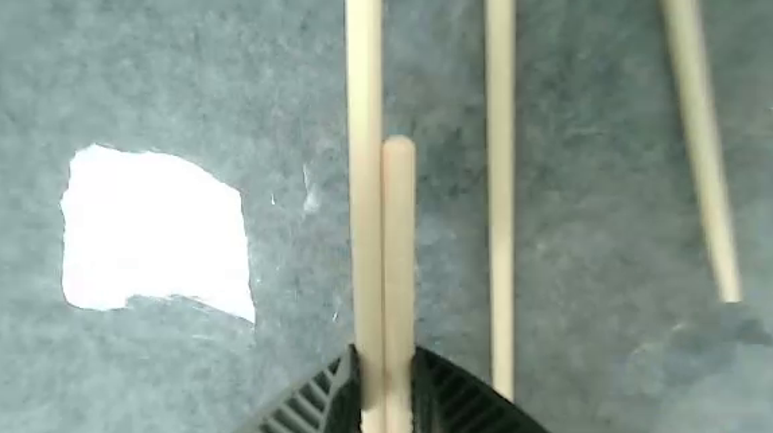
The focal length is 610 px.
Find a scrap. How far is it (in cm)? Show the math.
Position in the image: (150, 235)
Edge pixels: (64, 224), (247, 239)
Size in the image = √((247 − 64)² + (239 − 224)²) = 184 px
Actual size ≈ 4.6 cm
Distance from the camera = focal length × actual size ÷ size in the image = 610 × 4.6 ÷ 184 = 15.2 cm
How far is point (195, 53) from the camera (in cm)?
14.0
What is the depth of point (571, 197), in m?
0.158
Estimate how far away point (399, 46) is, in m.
0.141
